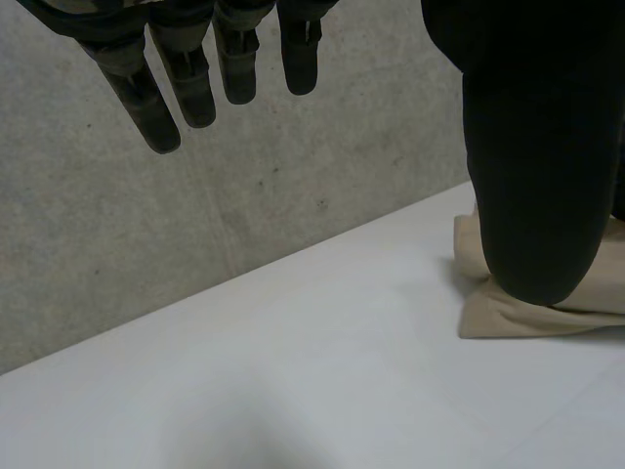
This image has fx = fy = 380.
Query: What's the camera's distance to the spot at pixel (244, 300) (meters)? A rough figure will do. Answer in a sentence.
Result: In camera coordinates, the spot at pixel (244, 300) has a depth of 0.62 meters.
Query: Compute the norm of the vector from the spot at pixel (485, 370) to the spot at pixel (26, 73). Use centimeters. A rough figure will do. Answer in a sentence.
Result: The spot at pixel (485, 370) and the spot at pixel (26, 73) sit about 69 centimeters from each other.
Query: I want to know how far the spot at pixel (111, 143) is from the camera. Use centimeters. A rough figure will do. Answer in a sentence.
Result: The distance from the camera to the spot at pixel (111, 143) is 59 centimeters.
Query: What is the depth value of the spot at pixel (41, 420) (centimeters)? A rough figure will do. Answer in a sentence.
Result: The depth of the spot at pixel (41, 420) is 46 centimeters.
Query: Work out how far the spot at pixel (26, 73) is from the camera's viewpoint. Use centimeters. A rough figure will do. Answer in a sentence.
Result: Measured from the camera, the spot at pixel (26, 73) is 53 centimeters away.
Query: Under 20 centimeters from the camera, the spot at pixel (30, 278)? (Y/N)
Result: N
